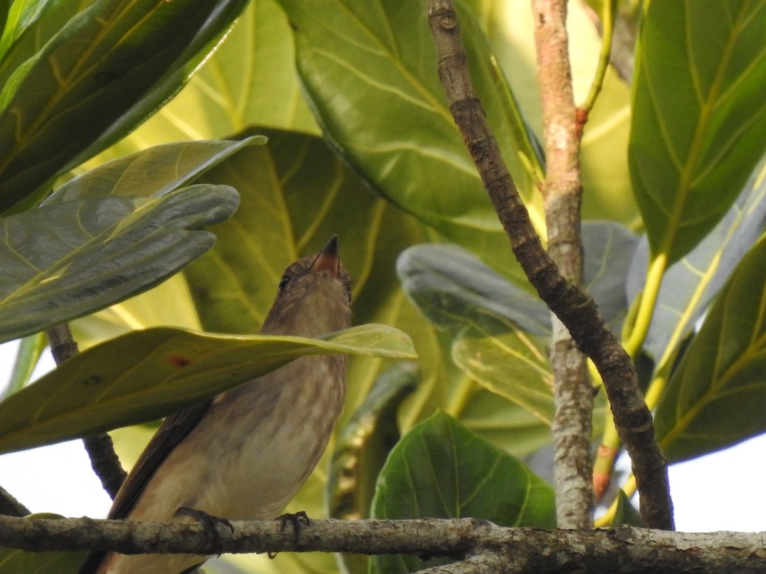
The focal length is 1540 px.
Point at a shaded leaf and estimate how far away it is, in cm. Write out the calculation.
Position in the image: (279, 226)
Edges: (200, 317), (337, 159)
Span in the image = √((337 − 200)² + (317 − 159)²) = 209 px
Physical span ≈ 7.1 cm
Distance = focal length × physical span / span in the image = 1540 × 7.1 / 209 = 52.3 cm
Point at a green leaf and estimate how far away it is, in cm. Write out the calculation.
Position in the image: (152, 169)
Edges: (46, 199), (265, 139)
Span in the image = √((265 − 46)² + (199 − 139)²) = 227 px
Physical span ≈ 6.3 cm
Distance = focal length × physical span / span in the image = 1540 × 6.3 / 227 = 42.7 cm
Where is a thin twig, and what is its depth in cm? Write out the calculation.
Position in the image: (92, 442)
Edges: (56, 326), (115, 494)
Span in the image = √((115 − 56)² + (494 − 326)²) = 178 px
Physical span ≈ 5.5 cm
Distance = focal length × physical span / span in the image = 1540 × 5.5 / 178 = 47.6 cm
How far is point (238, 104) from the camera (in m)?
0.552
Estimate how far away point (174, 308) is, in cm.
55.5
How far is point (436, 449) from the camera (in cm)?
43.3
